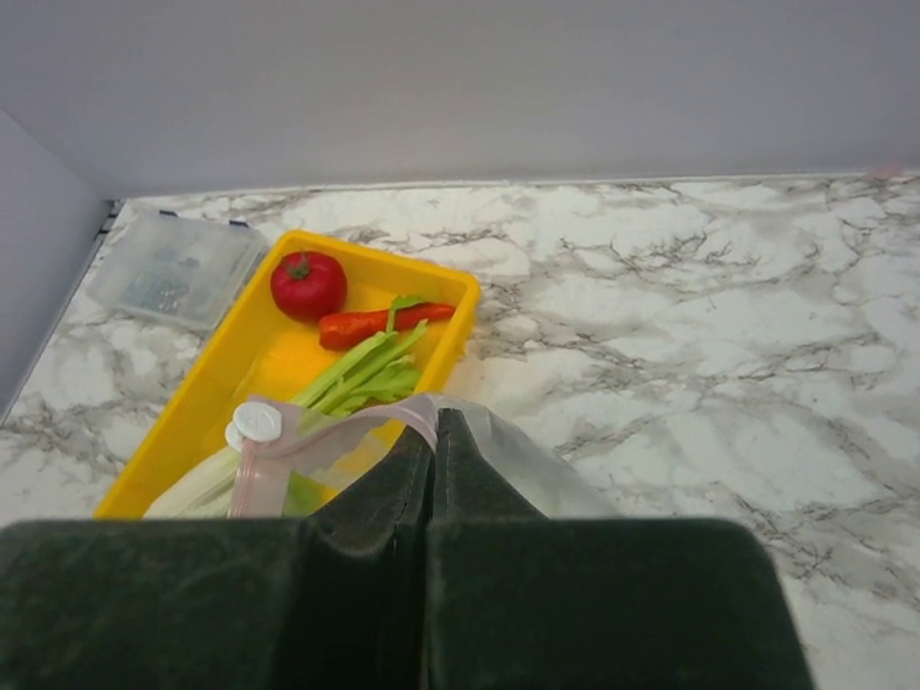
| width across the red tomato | 7.8 centimeters |
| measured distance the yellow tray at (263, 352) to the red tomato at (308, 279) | 10.6 centimeters |
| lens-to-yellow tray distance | 62.5 centimeters |
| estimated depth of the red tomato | 58.4 centimeters |
